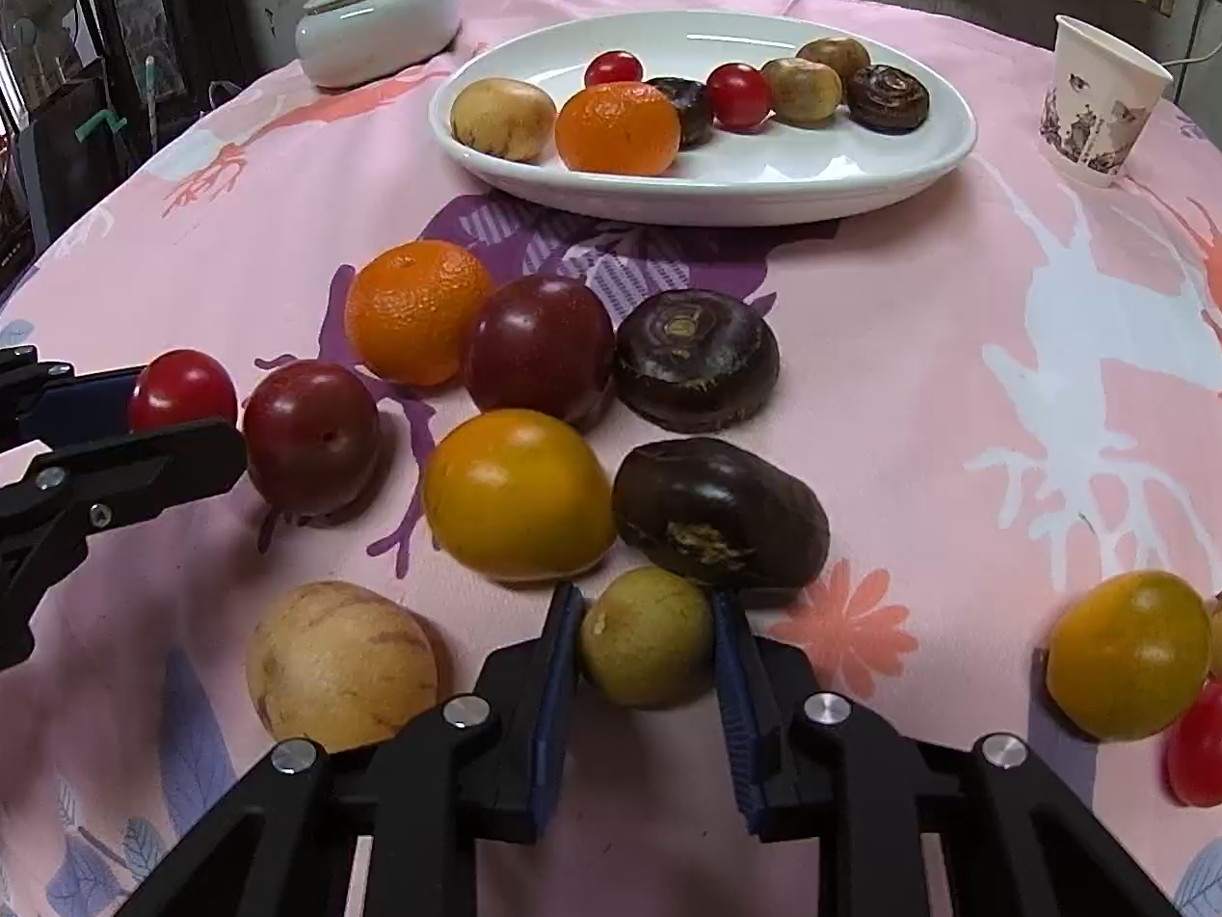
What length does the dark brown oblong fruit at (720, 528) have, in cm?
4.5 centimeters

open gripper how much for the dark brown oblong fruit at (720, 528), in cm?
2.6 centimeters

What's the depth of the small yellow-green round fruit at (645, 636) in this frame, in cm?
10.4 centimeters

